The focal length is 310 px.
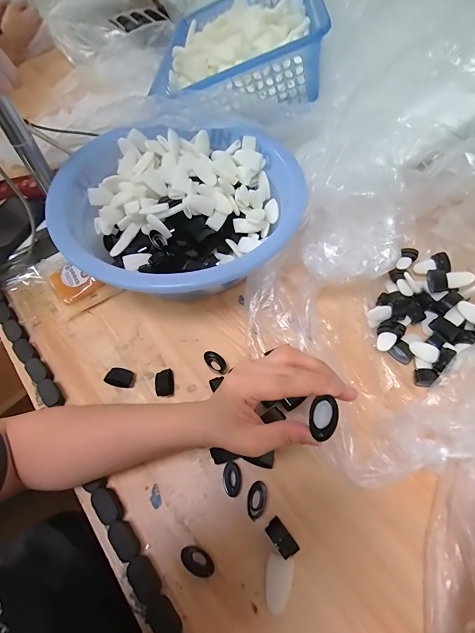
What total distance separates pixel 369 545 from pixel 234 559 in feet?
0.441

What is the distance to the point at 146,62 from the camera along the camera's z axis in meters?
0.794

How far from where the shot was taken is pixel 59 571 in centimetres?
37.1

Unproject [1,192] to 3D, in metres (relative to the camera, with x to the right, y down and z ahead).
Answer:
(-0.441, -0.231, 0.586)

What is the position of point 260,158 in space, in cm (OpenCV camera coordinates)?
(3.7, -25.0, 49.6)

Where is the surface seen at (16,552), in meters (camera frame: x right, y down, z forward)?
(-0.259, 0.277, 0.369)

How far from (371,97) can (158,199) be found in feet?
1.221

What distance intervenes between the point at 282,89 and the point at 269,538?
0.613 m

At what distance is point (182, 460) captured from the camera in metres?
0.358

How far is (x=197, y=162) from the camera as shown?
499mm

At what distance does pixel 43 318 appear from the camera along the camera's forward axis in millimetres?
461

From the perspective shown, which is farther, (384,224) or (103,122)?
(103,122)

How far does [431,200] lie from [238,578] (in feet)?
1.737

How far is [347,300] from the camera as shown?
469mm

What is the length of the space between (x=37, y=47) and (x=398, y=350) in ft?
4.434

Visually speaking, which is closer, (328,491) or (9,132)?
(328,491)

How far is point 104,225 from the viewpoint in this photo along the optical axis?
483mm

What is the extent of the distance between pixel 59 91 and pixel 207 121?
490 millimetres

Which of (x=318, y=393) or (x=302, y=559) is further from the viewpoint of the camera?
(x=302, y=559)

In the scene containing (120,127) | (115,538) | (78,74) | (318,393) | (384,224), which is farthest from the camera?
(78,74)

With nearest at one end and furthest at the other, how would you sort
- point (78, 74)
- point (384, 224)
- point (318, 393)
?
point (318, 393)
point (384, 224)
point (78, 74)

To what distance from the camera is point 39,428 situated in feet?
1.006

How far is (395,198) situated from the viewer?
1.296 feet
